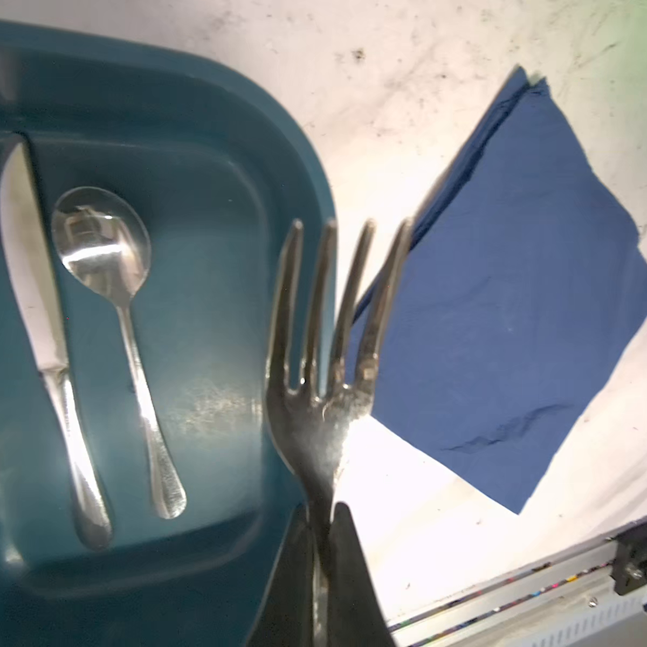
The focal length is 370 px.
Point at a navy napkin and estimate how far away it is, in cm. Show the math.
Pixel: (528, 295)
Endpoints: (419, 448), (592, 172)
Size in the image = sqrt((592 - 419)^2 + (448 - 172)^2) = 326 px
True size: about 19.9 cm
Distance from the camera = focal length * true size / size in the image = 370 * 19.9 / 326 = 22.6 cm
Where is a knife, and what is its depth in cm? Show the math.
Pixel: (28, 259)
Endpoints: (5, 150), (93, 549)
Size in the image = sqrt((93 - 5)^2 + (549 - 150)^2) = 409 px
True size: about 18.4 cm
Distance from the camera = focal length * true size / size in the image = 370 * 18.4 / 409 = 16.6 cm
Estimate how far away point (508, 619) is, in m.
0.339
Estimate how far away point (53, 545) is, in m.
0.189
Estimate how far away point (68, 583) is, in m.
0.190
